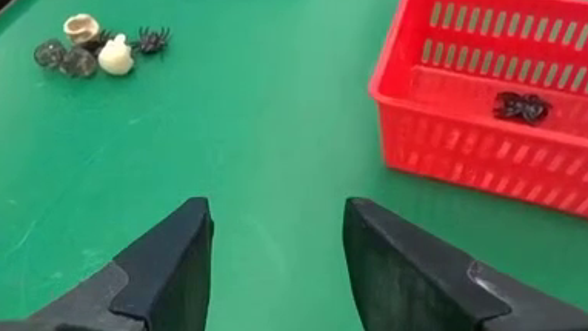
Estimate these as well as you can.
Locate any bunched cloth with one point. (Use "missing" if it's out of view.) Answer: missing
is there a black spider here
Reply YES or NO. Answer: YES
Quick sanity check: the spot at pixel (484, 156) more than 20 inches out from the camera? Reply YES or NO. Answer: NO
